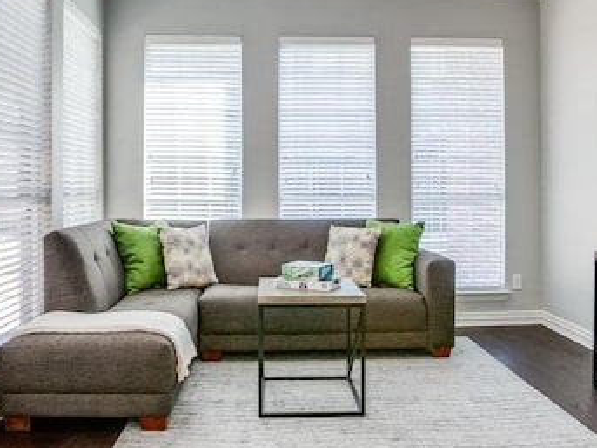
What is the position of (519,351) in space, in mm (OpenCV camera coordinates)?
(1552, 889, 4142)

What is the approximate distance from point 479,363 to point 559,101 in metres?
2.24

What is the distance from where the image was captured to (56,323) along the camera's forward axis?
2832 mm

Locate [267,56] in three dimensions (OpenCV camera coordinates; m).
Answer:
(-0.26, -1.39, 4.75)

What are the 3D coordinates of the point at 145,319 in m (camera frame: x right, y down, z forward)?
(-0.76, 0.47, 2.88)

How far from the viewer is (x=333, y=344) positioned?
153 inches

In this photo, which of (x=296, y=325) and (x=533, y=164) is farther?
(x=533, y=164)

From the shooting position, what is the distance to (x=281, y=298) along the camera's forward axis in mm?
2955

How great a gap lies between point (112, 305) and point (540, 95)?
12.6 feet

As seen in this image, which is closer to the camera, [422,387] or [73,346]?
[73,346]

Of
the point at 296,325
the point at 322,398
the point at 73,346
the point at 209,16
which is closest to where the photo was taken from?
the point at 73,346

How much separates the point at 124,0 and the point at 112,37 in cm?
32

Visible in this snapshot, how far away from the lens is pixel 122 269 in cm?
401

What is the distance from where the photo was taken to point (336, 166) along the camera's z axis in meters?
4.87

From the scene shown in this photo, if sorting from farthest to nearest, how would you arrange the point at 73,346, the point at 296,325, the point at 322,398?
1. the point at 296,325
2. the point at 322,398
3. the point at 73,346

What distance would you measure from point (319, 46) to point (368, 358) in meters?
2.57

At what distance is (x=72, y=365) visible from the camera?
2.67m

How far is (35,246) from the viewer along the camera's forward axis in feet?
11.3

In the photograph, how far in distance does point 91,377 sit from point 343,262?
207cm

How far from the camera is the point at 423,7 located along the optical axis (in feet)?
15.9

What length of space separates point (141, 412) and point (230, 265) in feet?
5.99

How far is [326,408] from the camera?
119 inches

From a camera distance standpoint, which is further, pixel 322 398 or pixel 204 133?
pixel 204 133
